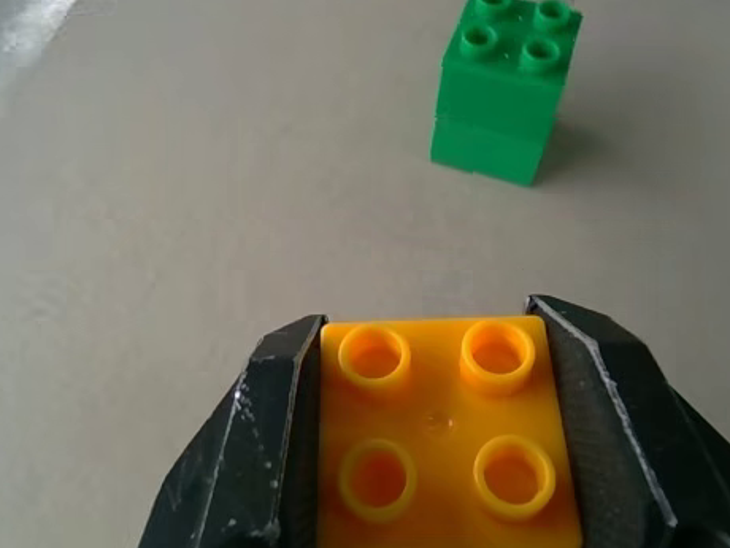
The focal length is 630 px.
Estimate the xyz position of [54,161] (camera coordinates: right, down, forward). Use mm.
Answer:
(-88, -32, 180)

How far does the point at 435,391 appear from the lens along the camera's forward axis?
0.282 feet

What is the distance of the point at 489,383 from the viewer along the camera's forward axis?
0.083 metres

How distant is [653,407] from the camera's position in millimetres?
67

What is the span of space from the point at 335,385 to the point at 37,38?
0.185 m

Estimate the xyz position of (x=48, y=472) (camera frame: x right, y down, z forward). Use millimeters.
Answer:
(-68, 43, 134)

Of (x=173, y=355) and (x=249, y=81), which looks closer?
(x=173, y=355)

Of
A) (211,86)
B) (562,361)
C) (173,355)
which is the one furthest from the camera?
(211,86)

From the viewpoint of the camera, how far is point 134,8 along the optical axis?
217 millimetres

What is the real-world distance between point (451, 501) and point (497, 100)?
111 millimetres

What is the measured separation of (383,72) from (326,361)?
13.3 cm

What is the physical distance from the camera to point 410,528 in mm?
76

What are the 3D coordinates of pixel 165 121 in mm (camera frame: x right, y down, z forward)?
(-59, -45, 188)

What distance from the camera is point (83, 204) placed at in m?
0.172

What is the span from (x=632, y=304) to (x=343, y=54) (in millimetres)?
117

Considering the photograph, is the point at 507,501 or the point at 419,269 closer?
the point at 507,501

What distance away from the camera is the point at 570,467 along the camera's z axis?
8.0 cm

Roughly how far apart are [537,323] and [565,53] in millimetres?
90

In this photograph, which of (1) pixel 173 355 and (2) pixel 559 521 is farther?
(1) pixel 173 355

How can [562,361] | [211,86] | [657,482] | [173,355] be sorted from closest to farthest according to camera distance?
1. [657,482]
2. [562,361]
3. [173,355]
4. [211,86]

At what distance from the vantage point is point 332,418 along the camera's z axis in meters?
0.085

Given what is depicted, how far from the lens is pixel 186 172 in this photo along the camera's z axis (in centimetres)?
17.8

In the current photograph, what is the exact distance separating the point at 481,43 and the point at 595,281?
2.60 inches
